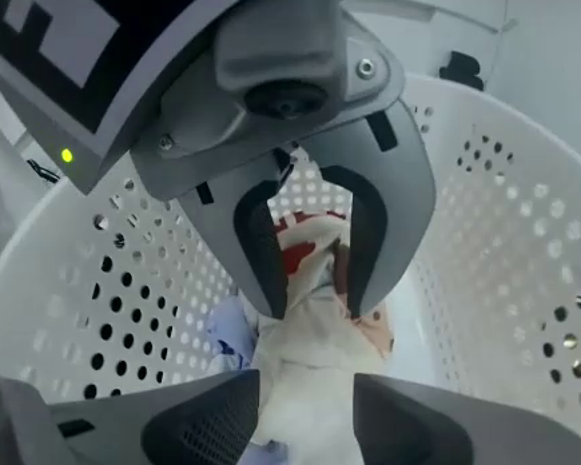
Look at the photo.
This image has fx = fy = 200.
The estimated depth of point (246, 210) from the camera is 11.8 centimetres.
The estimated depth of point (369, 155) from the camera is 9.7 centimetres.
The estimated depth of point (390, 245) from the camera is 10.7 centimetres.
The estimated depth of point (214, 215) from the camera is 11.6 centimetres.
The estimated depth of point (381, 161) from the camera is 9.7 centimetres.
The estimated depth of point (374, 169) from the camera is 9.9 centimetres.
